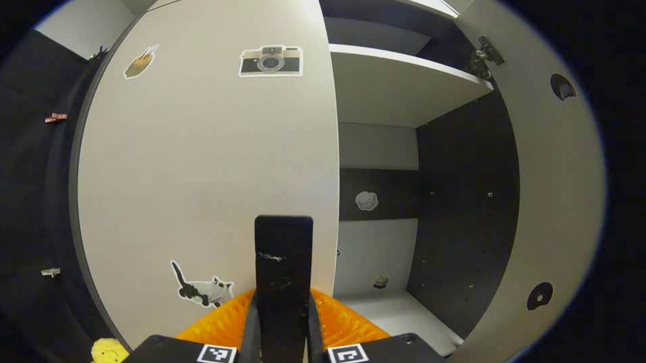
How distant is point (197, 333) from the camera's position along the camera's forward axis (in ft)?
0.21

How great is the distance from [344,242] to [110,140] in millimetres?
464

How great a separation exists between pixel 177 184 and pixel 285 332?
140 mm

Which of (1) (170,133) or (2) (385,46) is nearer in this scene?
(1) (170,133)

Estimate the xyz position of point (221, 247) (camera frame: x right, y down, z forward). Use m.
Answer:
(-0.071, 0.054, 0.135)

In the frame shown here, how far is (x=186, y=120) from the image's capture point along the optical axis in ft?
0.45

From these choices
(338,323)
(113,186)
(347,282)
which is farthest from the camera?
(347,282)

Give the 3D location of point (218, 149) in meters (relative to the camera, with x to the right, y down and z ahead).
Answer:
(-0.072, -0.027, 0.138)

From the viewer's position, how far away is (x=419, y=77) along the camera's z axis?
0.24m

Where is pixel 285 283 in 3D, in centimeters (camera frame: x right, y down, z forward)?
(-1.8, 6.4, 10.5)

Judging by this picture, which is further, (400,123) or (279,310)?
(400,123)

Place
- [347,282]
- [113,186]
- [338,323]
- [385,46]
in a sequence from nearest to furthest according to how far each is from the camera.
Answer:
[338,323] < [113,186] < [385,46] < [347,282]

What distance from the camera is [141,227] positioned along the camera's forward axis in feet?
0.41

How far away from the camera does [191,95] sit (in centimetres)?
13.7

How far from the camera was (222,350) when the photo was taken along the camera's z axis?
51 millimetres

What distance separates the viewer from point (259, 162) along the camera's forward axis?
0.464ft

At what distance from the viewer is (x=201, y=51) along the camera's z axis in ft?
0.46

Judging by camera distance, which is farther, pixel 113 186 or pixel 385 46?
pixel 385 46

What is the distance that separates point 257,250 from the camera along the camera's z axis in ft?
0.34

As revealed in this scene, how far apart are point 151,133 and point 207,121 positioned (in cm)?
5.3

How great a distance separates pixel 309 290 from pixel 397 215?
1.363ft

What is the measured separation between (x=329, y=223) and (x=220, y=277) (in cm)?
9.5

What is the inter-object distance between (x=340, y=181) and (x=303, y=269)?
363 mm
